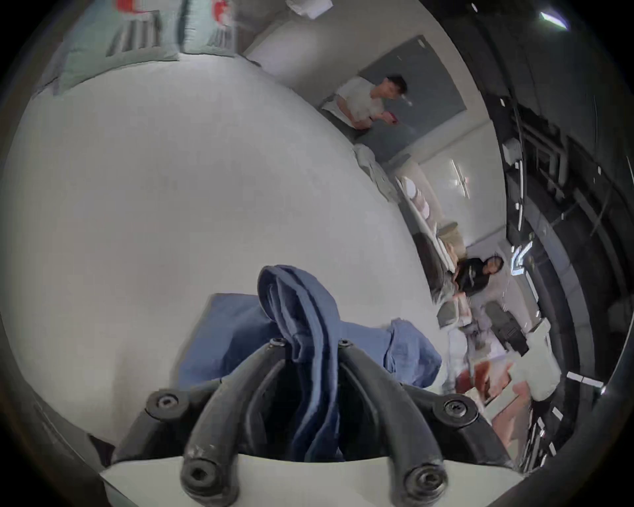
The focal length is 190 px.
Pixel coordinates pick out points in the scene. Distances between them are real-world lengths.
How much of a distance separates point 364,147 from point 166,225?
4.245 feet

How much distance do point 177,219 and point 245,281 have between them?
0.106 metres

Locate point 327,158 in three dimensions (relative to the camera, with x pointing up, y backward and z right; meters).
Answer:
(0.326, -0.594, 0.035)

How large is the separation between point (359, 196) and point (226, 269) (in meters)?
0.558

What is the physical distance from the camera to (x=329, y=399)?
0.241 feet

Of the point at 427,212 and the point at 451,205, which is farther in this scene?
the point at 451,205

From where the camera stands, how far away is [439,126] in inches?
85.31

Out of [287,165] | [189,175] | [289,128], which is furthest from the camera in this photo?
[289,128]

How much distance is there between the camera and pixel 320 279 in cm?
29.1

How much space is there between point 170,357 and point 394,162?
3.442m

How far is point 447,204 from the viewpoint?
342.6 centimetres

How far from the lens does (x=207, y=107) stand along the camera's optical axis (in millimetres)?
270

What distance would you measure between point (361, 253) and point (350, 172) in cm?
43.5

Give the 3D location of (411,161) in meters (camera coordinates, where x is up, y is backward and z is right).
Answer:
(1.493, -2.579, 1.521)

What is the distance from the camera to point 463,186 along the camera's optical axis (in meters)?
3.020

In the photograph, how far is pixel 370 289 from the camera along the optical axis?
0.391 meters

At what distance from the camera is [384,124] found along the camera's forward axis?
230.0 cm

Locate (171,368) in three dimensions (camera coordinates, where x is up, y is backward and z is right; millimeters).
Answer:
(-98, -107, -124)

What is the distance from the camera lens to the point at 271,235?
0.851ft

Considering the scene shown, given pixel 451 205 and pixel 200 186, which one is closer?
pixel 200 186

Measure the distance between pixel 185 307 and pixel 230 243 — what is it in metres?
0.092

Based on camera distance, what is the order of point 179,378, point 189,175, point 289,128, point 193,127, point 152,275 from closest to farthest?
point 179,378, point 152,275, point 189,175, point 193,127, point 289,128

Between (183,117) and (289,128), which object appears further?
(289,128)
